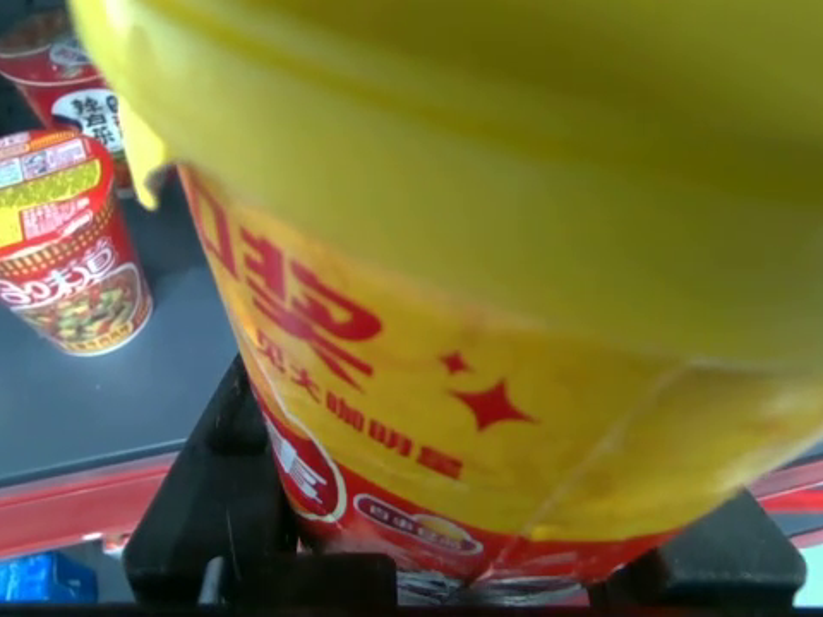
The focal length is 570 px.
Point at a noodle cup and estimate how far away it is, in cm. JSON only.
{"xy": [28, 240], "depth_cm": 24.9}
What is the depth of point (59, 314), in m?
0.29
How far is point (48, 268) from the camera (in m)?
0.26
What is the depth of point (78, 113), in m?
0.34
